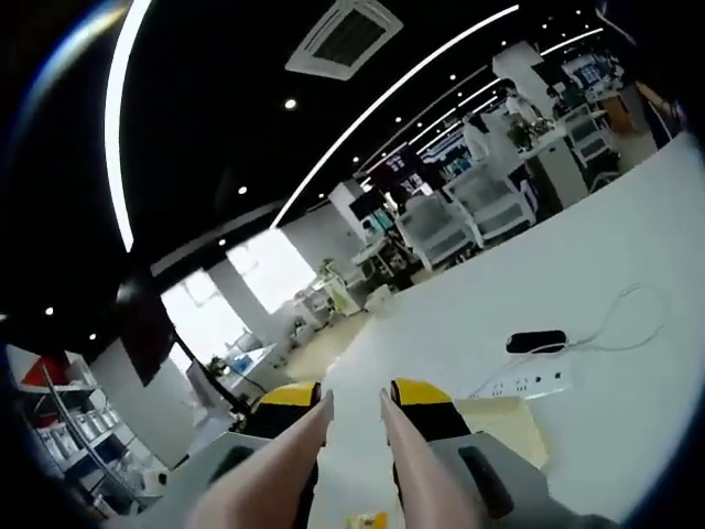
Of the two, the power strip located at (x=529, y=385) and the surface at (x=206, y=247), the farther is the surface at (x=206, y=247).
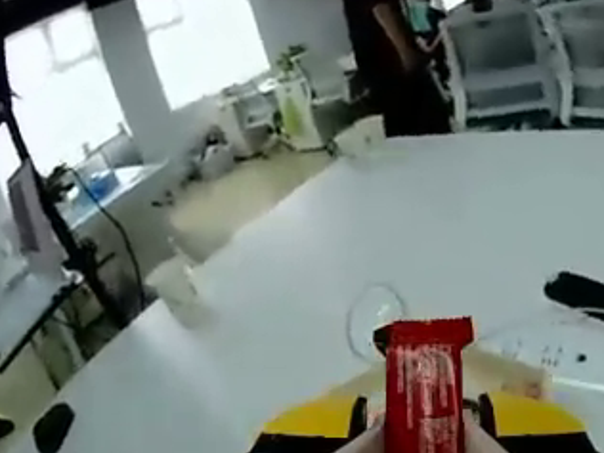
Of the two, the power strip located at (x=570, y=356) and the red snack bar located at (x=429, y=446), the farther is the power strip.
